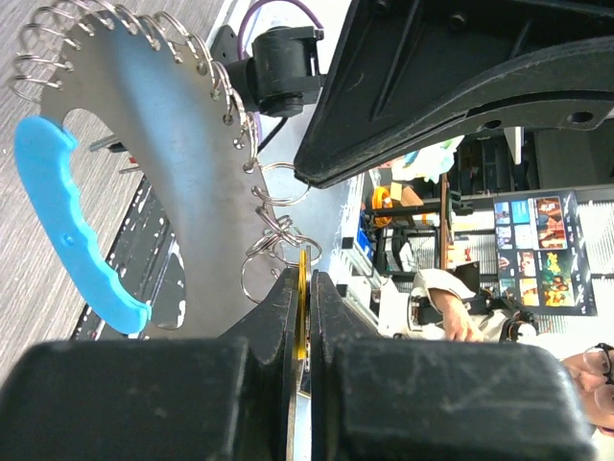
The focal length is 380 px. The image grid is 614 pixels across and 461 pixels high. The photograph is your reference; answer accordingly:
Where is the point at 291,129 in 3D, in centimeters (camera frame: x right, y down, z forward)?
(-2.8, -18.2, 66.5)

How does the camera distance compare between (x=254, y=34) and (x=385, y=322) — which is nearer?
(x=254, y=34)

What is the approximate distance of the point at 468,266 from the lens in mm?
2735

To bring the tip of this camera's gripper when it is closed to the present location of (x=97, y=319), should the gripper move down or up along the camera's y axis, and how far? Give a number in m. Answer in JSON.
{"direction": "down", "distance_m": 0.059}

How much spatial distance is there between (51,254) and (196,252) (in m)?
0.211

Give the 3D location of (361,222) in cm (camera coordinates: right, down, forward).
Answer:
(47.4, -8.7, 331.8)

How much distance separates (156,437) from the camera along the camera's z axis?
0.030 meters

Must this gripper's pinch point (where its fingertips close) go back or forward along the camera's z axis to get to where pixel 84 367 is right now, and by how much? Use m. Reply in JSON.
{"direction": "back", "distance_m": 0.116}

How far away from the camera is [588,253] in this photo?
11.469 feet

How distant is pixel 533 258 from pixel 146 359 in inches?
159.43

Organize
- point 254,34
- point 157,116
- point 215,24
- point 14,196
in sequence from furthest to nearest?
point 254,34, point 215,24, point 14,196, point 157,116

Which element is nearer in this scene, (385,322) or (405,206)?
(385,322)

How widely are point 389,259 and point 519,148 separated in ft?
9.646

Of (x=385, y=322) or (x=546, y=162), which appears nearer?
(x=385, y=322)

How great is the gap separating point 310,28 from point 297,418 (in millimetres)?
575

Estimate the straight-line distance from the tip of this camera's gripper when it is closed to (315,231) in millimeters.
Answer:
582

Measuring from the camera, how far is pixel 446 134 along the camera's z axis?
0.157 metres

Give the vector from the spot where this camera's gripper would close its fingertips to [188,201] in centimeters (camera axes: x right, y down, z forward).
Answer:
(-4.6, -3.0, 0.4)

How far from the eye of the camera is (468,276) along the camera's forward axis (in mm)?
2682

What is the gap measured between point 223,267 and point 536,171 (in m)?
5.221

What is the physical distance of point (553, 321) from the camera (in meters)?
3.355

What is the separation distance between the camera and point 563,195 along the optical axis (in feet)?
11.901

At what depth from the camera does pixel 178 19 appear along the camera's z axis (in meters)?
0.435

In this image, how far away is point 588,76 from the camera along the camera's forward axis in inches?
4.93

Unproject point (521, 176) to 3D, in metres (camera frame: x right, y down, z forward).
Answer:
(2.603, -0.680, 4.539)

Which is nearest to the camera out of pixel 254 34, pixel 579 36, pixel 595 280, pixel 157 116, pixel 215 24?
pixel 579 36

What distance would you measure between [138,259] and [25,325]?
0.360 feet
